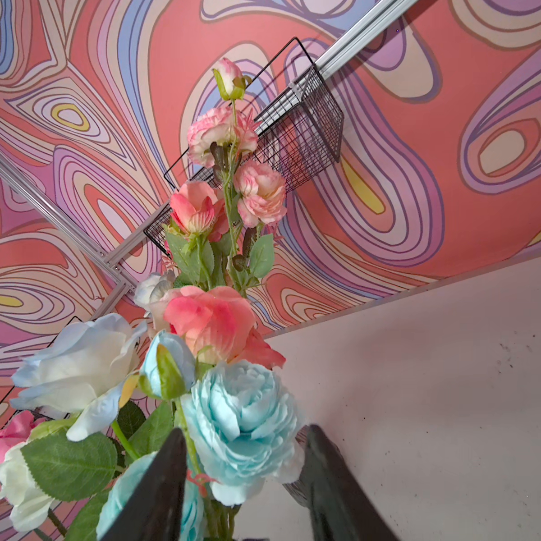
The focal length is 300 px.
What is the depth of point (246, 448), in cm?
15.6
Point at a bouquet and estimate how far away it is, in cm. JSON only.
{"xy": [222, 355], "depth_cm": 20.7}
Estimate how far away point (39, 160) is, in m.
0.830
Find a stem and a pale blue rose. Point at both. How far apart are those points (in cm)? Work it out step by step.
Stem: at (123, 442), depth ≈ 21.8 cm
Pale blue rose: at (240, 410), depth ≈ 16.1 cm
Gap across the image ≈ 9.6 cm
Depth gap = 21.8 - 16.1 = 5.7 cm
Distance = sqrt(gap across the image^2 + depth gap^2) = sqrt(9.6^2 + 5.7^2) = 11.2 cm
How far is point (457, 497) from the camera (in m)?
0.377
